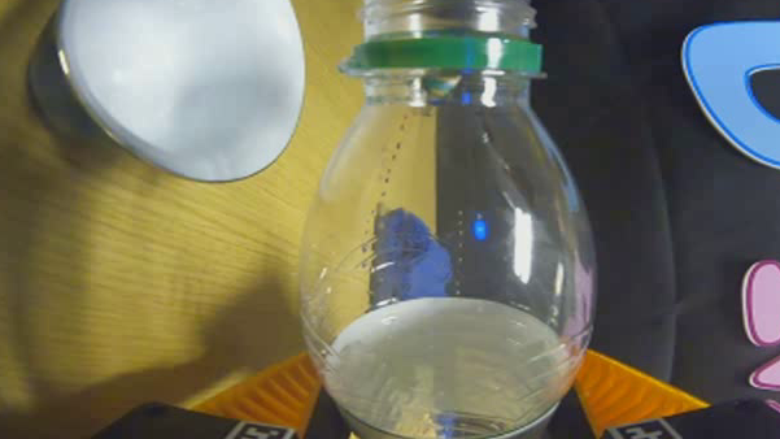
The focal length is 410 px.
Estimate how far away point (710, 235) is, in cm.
42.9
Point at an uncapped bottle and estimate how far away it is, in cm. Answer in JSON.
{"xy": [444, 231], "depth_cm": 7.7}
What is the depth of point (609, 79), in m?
0.510
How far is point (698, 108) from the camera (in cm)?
47.2
